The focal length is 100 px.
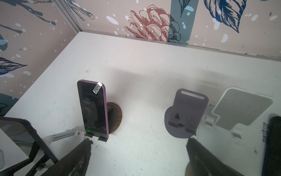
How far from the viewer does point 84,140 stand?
89 mm

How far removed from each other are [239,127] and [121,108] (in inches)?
11.50

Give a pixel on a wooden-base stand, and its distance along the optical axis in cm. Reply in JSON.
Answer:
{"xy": [115, 117], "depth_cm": 30.3}

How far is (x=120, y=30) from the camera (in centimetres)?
50.9

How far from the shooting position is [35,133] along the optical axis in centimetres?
18.1

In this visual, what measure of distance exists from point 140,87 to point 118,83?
0.09m

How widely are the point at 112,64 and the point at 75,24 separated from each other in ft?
1.34

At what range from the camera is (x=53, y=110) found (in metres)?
0.37

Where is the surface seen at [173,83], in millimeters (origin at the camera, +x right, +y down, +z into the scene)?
(114, -11, 332)

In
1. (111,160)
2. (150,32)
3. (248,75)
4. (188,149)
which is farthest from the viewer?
(150,32)

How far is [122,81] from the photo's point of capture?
37.1 centimetres

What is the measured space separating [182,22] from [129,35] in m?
0.25

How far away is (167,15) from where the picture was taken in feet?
1.22

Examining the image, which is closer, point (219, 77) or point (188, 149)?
point (188, 149)

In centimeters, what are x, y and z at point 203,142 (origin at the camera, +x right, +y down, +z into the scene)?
(15.9, 12.7, 24.4)

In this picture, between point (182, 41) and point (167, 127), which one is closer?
point (167, 127)

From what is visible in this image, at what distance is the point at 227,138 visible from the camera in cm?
23.9

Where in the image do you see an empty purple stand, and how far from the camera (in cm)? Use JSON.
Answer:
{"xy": [186, 112], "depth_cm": 21.0}

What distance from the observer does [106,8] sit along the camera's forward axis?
0.45m
